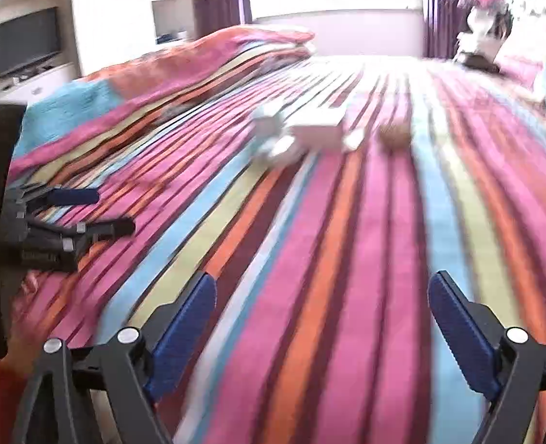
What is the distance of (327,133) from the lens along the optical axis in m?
0.407

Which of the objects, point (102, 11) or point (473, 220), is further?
point (102, 11)

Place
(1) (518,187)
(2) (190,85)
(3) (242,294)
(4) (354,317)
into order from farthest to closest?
(2) (190,85) > (1) (518,187) > (3) (242,294) > (4) (354,317)

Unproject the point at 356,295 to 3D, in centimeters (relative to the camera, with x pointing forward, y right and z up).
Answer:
(21.9, 6.2, -5.7)

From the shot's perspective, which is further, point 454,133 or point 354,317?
point 454,133

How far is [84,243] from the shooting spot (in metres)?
0.169

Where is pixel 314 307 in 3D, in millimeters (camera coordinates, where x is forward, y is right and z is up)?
(219, 30, -65)

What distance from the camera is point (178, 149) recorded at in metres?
0.540

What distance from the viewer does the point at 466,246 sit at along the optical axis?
8.96 inches

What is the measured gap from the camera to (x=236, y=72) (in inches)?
35.05

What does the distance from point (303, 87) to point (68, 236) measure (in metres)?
0.773

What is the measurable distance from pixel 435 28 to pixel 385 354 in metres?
2.757

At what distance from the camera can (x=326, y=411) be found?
15.2cm

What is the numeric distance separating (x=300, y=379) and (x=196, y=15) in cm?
350.6

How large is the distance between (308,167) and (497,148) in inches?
12.33

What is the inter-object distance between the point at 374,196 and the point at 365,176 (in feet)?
0.154

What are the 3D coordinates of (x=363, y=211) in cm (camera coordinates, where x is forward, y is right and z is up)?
(30.1, 9.4, 1.1)

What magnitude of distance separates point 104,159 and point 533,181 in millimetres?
783

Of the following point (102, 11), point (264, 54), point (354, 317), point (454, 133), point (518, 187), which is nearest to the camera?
point (354, 317)

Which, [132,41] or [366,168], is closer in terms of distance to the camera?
[366,168]

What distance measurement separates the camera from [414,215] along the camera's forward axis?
0.912 feet

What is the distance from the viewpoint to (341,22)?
2.318 metres

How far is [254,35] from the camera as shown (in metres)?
1.023
